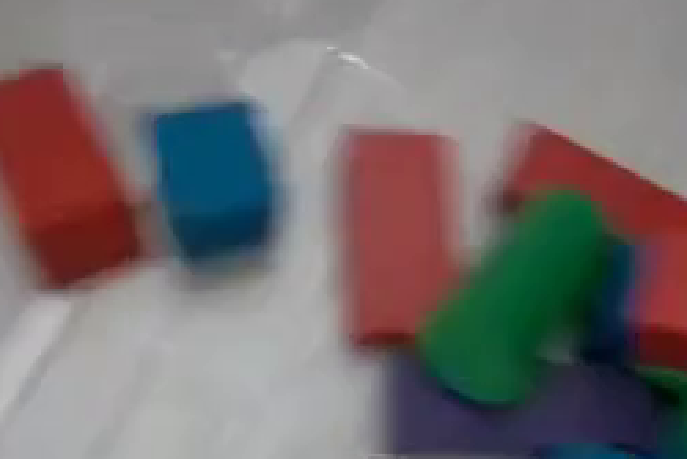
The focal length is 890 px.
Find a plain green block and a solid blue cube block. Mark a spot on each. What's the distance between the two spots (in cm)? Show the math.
Plain green block: pixel (523, 298), depth ~ 22.4 cm
Solid blue cube block: pixel (218, 188), depth ~ 22.3 cm
Gap across the image ~ 8.1 cm
Depth gap = 22.4 - 22.3 = 0.1 cm
Distance = sqrt(gap across the image**2 + depth gap**2) = sqrt(8.1**2 + 0.1**2) = 8.1 cm
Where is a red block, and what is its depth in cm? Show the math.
Location: (70, 215)
Edge pixels: (3, 195), (106, 151)
Size in the image = sqrt((106 - 3)**2 + (195 - 151)**2) = 112 px
Real size ~ 2.7 cm
Depth = focal length * real size / size in the image = 890 * 2.7 / 112 = 21.5 cm
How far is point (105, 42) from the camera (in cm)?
25.7
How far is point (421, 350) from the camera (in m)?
0.232
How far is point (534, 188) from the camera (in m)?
0.261
